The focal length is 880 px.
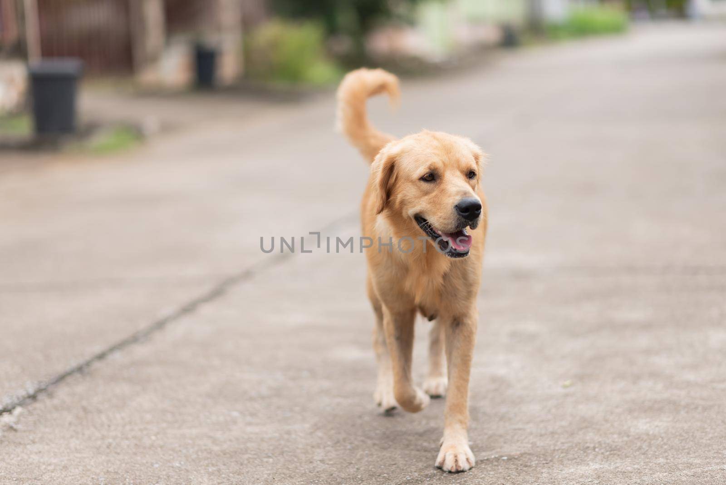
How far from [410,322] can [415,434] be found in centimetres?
51

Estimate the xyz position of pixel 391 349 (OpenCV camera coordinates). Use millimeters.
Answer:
(132, 492, 4027)

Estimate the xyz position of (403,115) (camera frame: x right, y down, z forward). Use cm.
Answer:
(76, -242, 1670)

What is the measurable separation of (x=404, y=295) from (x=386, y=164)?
0.59 m

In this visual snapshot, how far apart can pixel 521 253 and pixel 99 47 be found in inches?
648

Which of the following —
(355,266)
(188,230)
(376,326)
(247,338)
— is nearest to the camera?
(376,326)

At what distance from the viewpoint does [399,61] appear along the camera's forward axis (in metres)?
27.3

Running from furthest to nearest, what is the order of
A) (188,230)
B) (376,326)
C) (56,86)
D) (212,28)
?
(212,28) → (56,86) → (188,230) → (376,326)

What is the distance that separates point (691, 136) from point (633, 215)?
5.04 metres

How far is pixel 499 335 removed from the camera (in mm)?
5281

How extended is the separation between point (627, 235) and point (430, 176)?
4.40 m

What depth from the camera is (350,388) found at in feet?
15.0

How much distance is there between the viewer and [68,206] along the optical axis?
31.9 ft

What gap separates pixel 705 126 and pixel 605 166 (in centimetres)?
353

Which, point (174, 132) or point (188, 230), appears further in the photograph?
point (174, 132)

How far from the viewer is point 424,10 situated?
32406 millimetres

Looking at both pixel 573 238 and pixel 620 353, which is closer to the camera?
pixel 620 353

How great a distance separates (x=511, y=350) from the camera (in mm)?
5008

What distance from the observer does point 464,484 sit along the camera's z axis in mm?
3439

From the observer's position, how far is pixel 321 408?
4.30 metres

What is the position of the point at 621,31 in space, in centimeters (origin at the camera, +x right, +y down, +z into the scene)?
(1609, -1313, 5466)

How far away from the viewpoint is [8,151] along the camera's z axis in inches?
518

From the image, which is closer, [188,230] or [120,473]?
[120,473]
